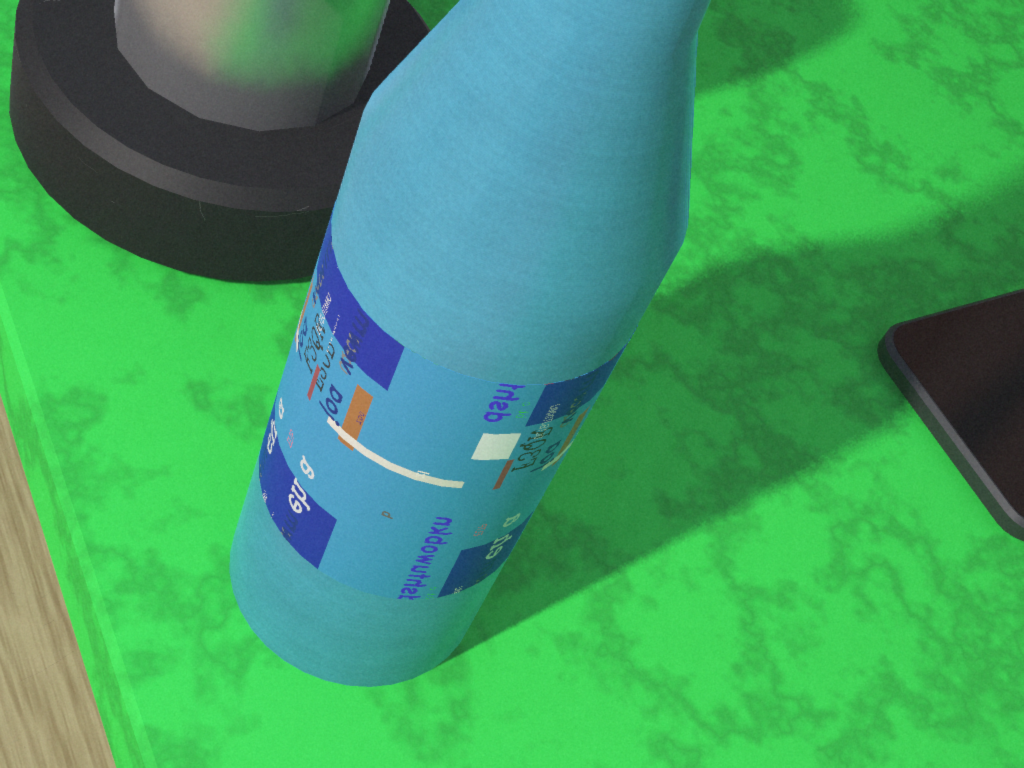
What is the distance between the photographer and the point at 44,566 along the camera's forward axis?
1094mm

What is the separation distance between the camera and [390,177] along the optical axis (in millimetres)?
263

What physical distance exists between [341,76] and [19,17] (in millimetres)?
85

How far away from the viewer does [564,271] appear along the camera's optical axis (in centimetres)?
26.0

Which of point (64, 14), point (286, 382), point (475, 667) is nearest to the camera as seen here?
point (286, 382)

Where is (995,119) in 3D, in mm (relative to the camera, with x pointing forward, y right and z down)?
(576, 173, -95)

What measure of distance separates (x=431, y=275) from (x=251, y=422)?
0.149 meters

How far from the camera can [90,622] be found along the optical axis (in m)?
0.366

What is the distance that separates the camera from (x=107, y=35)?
41.9cm

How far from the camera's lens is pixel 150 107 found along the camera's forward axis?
40.7cm

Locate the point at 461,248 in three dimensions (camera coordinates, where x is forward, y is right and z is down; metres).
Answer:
(0.259, -0.008, -0.022)

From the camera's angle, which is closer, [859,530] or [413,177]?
[413,177]

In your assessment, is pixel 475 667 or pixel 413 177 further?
pixel 475 667

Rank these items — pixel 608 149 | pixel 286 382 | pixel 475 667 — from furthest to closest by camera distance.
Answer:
1. pixel 475 667
2. pixel 286 382
3. pixel 608 149

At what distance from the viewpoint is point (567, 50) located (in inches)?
9.48

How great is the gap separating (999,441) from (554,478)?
137mm

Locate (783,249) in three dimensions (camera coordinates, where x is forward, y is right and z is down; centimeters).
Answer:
(50.0, 8.4, -4.2)

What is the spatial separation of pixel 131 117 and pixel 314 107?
4.6cm

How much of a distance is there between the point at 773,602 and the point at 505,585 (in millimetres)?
72

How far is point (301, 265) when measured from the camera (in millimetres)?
425

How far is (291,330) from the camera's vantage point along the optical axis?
0.423m

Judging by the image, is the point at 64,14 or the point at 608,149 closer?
the point at 608,149

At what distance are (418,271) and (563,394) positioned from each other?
3.9 centimetres
